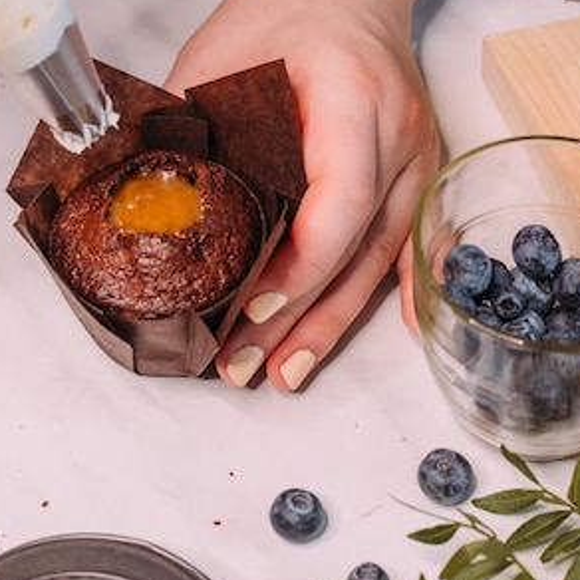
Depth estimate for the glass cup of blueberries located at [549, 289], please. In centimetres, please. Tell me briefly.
The depth of the glass cup of blueberries located at [549, 289] is 64.2 cm.

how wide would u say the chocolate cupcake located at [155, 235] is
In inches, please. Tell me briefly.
The chocolate cupcake located at [155, 235] measures 2.5 in across.

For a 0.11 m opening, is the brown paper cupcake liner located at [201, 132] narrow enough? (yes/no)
Yes.

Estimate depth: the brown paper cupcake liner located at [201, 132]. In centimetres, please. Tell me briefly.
The camera is separated from the brown paper cupcake liner located at [201, 132] by 67.5 cm.

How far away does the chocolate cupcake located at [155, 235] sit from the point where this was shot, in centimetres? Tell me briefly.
The camera sees the chocolate cupcake located at [155, 235] at a depth of 64.8 cm.

